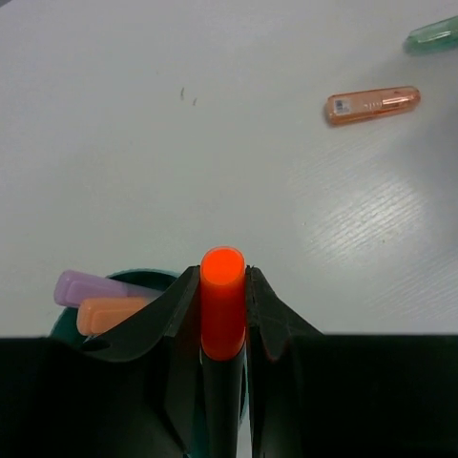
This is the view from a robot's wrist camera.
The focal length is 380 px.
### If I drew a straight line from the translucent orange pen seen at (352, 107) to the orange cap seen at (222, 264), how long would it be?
about 271 millimetres

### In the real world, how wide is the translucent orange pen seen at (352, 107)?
about 24 millimetres

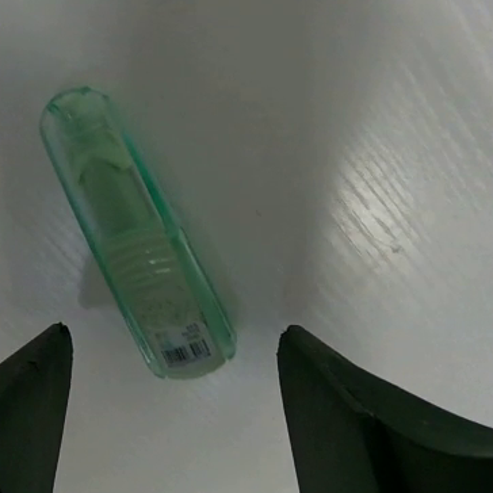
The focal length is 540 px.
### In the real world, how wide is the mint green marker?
about 23 millimetres

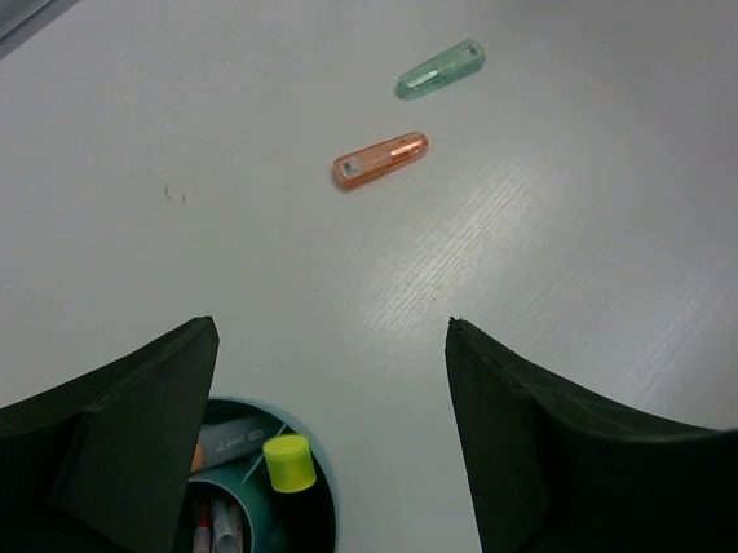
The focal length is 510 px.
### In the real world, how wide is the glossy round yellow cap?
about 25 millimetres

